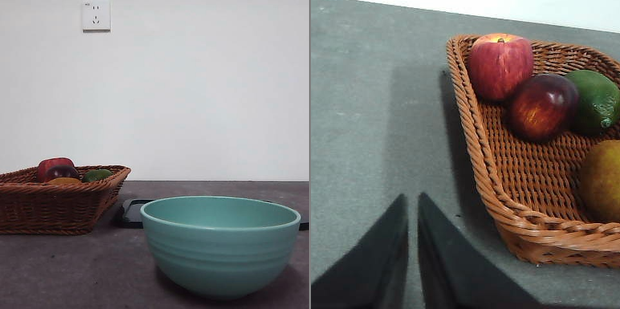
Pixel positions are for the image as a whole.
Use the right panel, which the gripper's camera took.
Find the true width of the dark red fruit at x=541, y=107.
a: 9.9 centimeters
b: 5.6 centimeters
b
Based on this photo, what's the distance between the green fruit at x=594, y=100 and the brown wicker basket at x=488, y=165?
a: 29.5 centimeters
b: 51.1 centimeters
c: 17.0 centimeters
c
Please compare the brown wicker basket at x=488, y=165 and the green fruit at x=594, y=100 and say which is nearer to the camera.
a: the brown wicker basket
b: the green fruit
a
